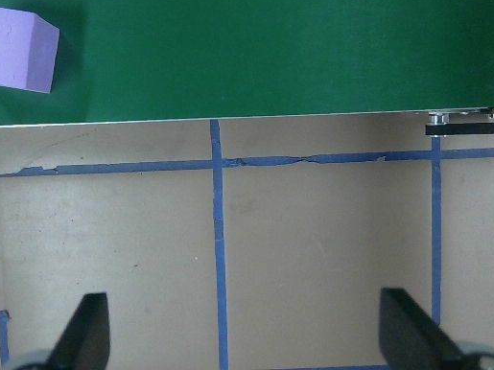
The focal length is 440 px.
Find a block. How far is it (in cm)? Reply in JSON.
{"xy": [6, 48], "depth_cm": 36.0}
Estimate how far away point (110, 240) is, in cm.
49.4
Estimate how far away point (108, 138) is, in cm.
48.5
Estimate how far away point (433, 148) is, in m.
0.48
